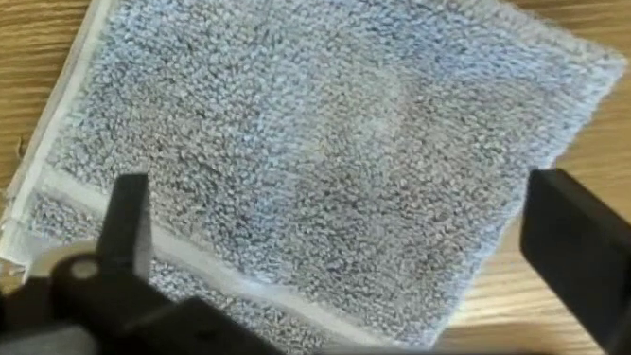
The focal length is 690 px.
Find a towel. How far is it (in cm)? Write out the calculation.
Pixel: (334, 97)
Endpoints: (78, 34), (508, 224)
Span in pixels = √((508 − 78)² + (224 − 34)²) = 470 px
Actual span ≈ 16.1 cm
Depth = focal length × actual span / span in pixels = 690 × 16.1 / 470 = 23.6 cm
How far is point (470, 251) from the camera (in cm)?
24.6
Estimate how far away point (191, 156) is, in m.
0.24
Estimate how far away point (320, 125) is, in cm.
24.0
